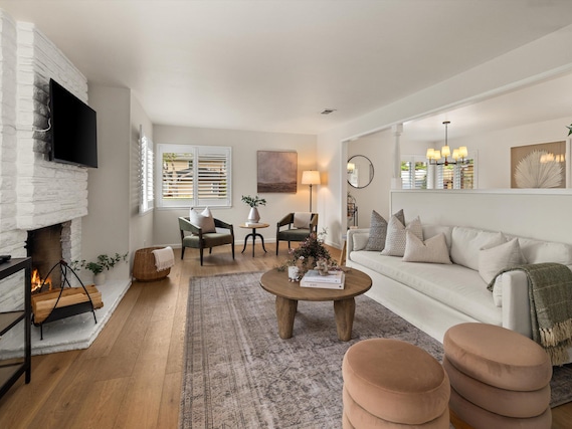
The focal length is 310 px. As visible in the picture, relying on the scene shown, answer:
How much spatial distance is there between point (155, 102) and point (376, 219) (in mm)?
3673

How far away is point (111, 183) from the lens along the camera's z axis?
3968 millimetres

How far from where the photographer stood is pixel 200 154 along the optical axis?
6.59 meters

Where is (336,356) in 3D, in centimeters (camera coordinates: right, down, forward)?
(37, 105, 231)

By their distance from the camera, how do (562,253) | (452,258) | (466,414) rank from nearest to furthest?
(466,414) < (562,253) < (452,258)

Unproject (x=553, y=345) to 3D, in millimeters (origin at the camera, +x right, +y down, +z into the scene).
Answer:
(1714, 837, 1994)

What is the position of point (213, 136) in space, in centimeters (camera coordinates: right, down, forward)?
(-154, -167, 667)

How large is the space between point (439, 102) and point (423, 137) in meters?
4.13

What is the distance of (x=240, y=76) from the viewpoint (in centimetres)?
363

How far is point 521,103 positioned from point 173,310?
18.6 ft

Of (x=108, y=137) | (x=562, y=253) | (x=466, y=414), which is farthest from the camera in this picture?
(x=108, y=137)

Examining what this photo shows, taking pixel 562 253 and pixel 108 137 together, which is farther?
pixel 108 137

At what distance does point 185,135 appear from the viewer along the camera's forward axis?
21.3 feet

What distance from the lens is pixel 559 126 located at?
5.74 m

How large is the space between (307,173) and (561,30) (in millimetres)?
4692

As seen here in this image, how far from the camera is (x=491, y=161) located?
702cm

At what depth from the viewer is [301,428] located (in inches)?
63.3

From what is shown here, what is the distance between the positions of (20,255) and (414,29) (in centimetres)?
372

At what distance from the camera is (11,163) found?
2.48 m

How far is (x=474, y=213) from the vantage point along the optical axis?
339cm

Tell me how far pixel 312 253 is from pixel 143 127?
378 centimetres

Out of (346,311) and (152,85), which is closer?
(346,311)

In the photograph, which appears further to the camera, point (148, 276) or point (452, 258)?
point (148, 276)
